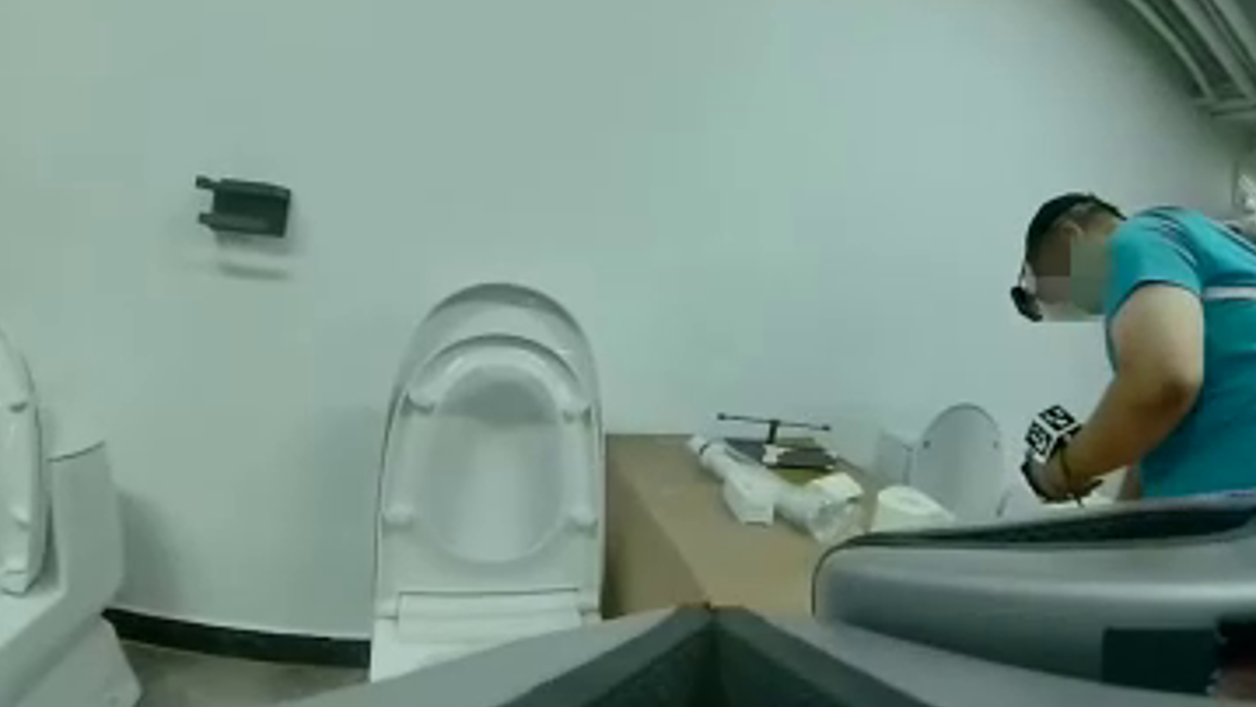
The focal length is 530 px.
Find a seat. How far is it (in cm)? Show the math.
Position in the image: (488, 460)
Edges: (379, 481), (603, 481)
Apparent size = 603 − 379 = 224 px
True size ≈ 37.0 cm
Depth = focal length × true size ÷ apparent size = 530 × 37.0 ÷ 224 = 87.5 cm
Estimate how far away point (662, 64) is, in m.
1.157
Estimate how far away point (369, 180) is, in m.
0.964
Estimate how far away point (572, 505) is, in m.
0.871
